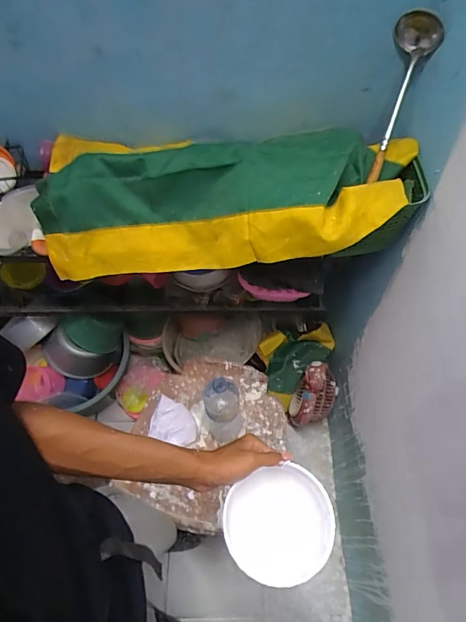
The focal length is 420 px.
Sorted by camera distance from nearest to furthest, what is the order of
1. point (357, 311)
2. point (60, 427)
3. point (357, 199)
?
1. point (60, 427)
2. point (357, 199)
3. point (357, 311)

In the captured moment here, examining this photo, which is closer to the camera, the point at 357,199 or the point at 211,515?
the point at 357,199

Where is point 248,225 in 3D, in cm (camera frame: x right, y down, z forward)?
(3.0, -16.8, 82.4)

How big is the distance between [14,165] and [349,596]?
1.531m

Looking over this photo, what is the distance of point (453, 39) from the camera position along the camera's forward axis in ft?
2.473

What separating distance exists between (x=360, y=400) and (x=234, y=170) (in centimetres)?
75.2

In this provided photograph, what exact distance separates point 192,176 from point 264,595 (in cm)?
119.4

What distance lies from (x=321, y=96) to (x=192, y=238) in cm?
51.2

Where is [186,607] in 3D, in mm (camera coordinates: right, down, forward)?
(-143, 915, 1295)

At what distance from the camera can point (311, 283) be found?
103.3cm

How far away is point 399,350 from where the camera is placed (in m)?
1.060

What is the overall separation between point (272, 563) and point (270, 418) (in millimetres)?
655

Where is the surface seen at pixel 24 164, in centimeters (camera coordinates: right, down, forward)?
(-51.4, -36.2, 103.5)

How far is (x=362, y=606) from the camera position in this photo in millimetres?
1177

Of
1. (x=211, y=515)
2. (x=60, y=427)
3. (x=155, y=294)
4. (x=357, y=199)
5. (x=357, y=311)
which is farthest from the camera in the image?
(x=155, y=294)

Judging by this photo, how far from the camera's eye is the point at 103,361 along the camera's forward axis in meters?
1.373

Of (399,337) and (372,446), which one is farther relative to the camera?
(372,446)

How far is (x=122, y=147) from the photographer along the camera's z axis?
0.988 metres

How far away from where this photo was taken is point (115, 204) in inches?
35.90

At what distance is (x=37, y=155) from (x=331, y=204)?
0.743m

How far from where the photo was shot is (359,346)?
1.213 m

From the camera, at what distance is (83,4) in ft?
2.503

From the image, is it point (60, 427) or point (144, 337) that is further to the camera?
point (144, 337)
